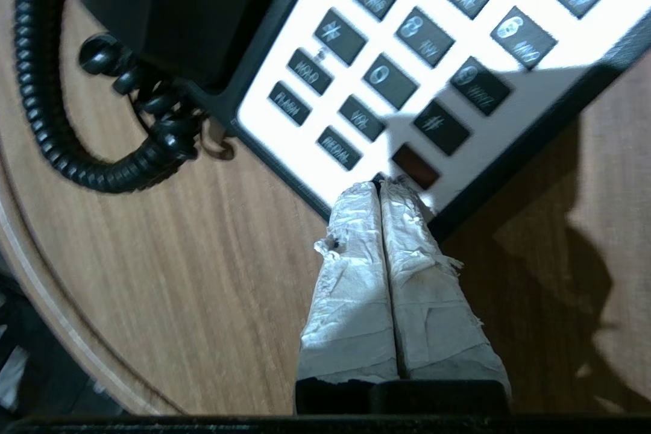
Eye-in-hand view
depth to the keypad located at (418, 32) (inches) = 4
